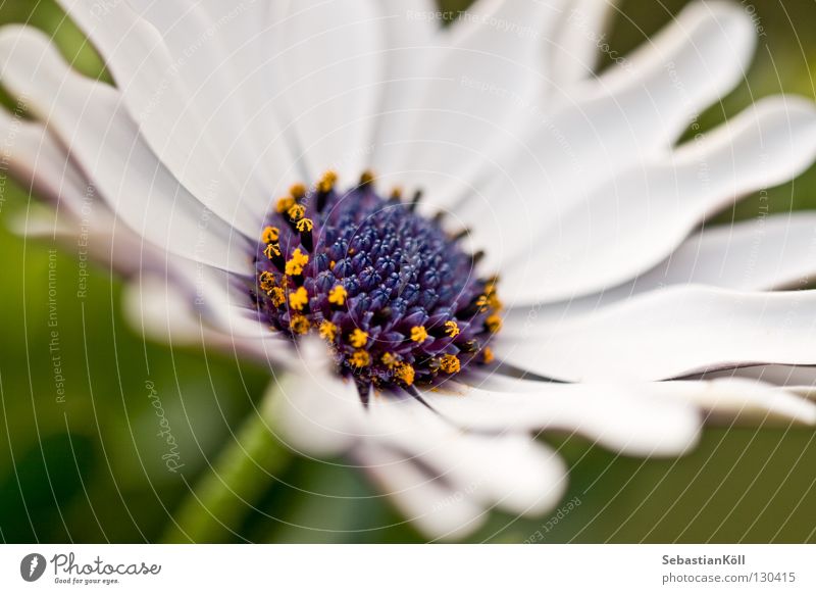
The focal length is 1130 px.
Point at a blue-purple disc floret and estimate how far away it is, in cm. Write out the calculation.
Location: (373, 285)
Endpoints: (265, 221), (492, 354)
Size in pixels = √((492 − 265)² + (354 − 221)²) = 263 px
Physical size ≈ 1.4 cm
Depth = focal length × physical size / size in pixels = 1130 × 1.4 / 263 = 6.0 cm
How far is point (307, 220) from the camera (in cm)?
5.9
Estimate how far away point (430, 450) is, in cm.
5.6
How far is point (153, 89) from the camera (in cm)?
5.7
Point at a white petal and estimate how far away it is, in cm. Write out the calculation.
Location: (582, 412)
Endpoints: (425, 398), (699, 421)
Size in pixels = √((699 − 425)² + (421 − 398)²) = 275 px
Physical size ≈ 1.4 cm
Depth = focal length × physical size / size in pixels = 1130 × 1.4 / 275 = 5.8 cm
